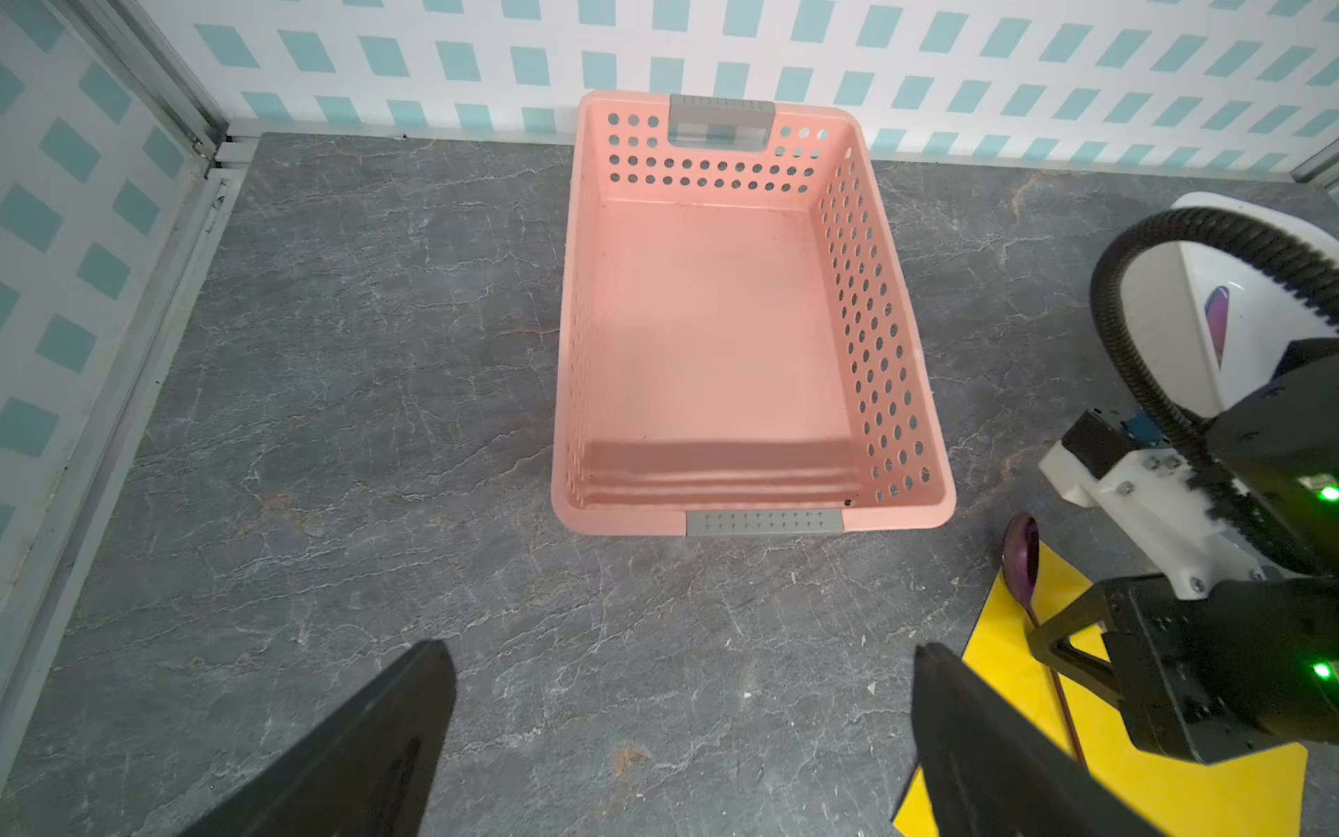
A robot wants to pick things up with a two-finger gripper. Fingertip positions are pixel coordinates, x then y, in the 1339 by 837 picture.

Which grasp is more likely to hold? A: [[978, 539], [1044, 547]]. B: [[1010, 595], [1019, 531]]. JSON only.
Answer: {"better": "A", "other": "too_narrow"}

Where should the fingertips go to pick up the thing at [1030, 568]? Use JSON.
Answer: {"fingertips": [[983, 557], [1045, 567]]}

